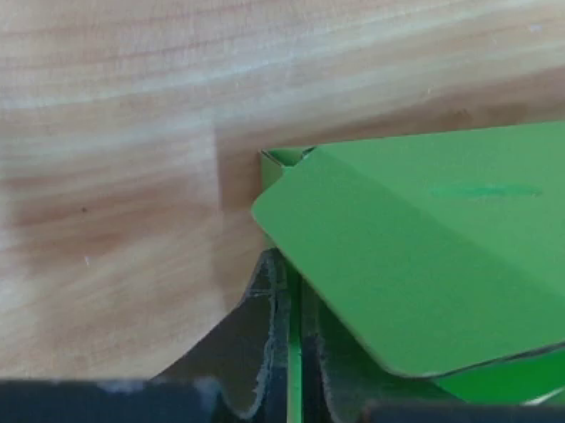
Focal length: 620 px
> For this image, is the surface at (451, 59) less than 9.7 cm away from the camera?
No
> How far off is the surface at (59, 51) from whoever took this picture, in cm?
13.3 cm
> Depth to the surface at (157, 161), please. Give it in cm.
14.7 cm
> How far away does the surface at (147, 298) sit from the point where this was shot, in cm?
15.4 cm
